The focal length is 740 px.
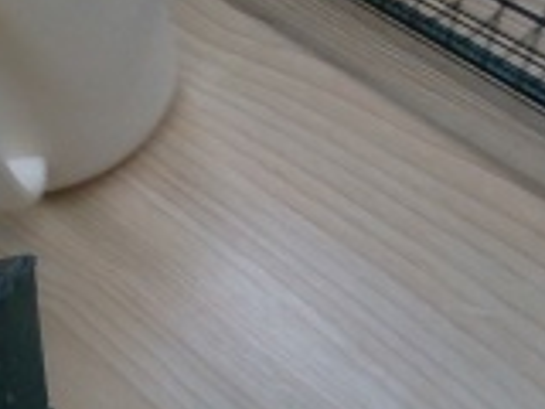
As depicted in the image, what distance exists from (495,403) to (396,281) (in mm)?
39

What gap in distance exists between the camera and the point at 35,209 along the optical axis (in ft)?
0.679

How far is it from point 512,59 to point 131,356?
0.149 m

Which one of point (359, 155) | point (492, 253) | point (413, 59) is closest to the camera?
point (492, 253)

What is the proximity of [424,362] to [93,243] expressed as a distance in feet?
0.302

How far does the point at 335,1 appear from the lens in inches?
10.11

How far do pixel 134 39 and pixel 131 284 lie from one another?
62 mm

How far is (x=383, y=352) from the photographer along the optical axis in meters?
0.179

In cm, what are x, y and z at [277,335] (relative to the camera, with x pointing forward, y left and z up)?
(18.2, -0.1, -3.3)

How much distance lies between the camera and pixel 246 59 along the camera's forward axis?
241 mm

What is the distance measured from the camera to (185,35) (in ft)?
0.814

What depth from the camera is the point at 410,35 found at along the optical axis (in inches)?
9.66

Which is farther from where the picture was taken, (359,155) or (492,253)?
(359,155)

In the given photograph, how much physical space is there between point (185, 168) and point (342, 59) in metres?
0.064

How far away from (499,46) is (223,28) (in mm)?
90

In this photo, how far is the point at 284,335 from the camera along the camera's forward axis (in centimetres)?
18.2

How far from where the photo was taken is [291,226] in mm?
202

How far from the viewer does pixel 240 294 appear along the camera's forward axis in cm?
18.9

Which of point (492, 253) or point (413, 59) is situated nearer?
point (492, 253)

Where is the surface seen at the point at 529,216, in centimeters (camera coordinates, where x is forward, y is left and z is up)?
(20.2, -7.0, -0.3)

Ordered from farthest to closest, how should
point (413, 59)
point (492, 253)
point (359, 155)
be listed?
point (413, 59), point (359, 155), point (492, 253)

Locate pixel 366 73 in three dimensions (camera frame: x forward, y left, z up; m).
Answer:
(0.236, -0.030, 0.041)

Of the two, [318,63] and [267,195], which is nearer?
[267,195]
